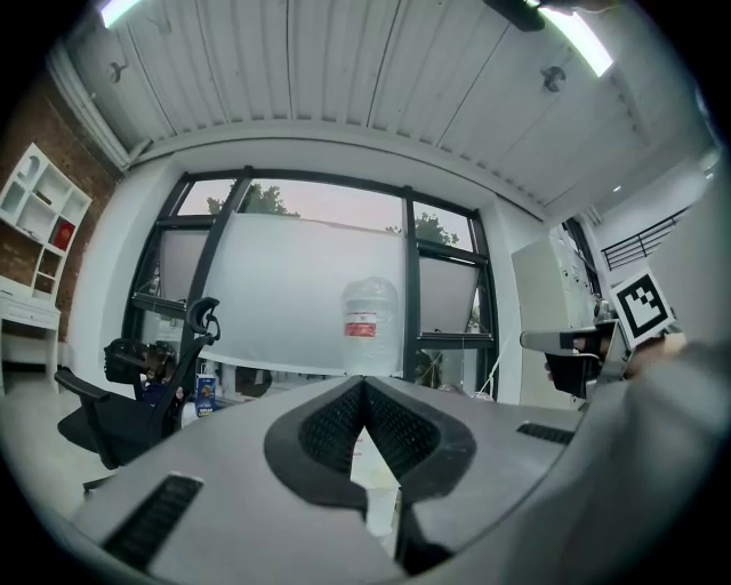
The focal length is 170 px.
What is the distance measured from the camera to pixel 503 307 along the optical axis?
53.03 inches

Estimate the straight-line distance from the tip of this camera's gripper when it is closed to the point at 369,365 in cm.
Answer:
61.5

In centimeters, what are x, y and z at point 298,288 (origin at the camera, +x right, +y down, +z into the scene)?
(-53.3, -2.7, 126.6)

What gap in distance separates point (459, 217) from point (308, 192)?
1.67 meters

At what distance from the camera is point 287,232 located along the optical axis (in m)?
1.34

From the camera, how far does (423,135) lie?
1298mm

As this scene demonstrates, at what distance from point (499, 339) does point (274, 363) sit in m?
1.91

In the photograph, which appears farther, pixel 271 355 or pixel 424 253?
pixel 424 253

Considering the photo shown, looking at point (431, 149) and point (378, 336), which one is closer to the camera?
point (378, 336)

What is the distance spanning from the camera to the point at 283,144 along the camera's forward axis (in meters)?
1.21

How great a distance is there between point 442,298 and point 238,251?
6.075 feet

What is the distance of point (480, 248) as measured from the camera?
65.33 inches

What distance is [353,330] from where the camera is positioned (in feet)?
2.32

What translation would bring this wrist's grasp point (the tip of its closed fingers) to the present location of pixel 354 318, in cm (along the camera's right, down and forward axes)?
(-6.5, 5.7, 60.8)

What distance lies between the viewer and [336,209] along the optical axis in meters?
1.50

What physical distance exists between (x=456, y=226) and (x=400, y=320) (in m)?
1.26

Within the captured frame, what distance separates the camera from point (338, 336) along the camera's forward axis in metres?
1.25

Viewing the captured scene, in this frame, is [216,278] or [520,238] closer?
[216,278]

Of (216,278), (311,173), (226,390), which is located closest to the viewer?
(226,390)

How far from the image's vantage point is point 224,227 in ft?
3.97

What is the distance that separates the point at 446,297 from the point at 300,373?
1.39m

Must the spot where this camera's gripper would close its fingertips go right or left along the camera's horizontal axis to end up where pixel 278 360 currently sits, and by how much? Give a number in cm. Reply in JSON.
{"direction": "left", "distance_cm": 67.0}

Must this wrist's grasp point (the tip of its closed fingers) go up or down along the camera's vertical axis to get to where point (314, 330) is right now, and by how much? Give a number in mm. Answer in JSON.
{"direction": "down", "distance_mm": 234}

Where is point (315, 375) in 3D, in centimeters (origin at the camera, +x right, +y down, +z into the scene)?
(-38.9, 62.0, 117.7)

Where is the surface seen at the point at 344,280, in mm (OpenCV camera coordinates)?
(-188, -91, 1340)

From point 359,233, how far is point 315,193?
2.072 ft

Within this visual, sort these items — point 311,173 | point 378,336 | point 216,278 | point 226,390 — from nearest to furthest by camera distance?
point 378,336 < point 226,390 < point 216,278 < point 311,173
